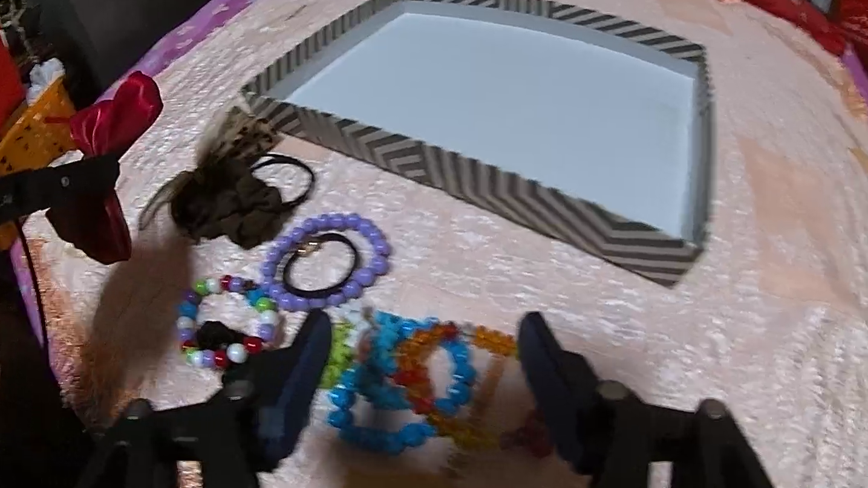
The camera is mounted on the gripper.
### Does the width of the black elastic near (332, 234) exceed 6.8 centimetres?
no

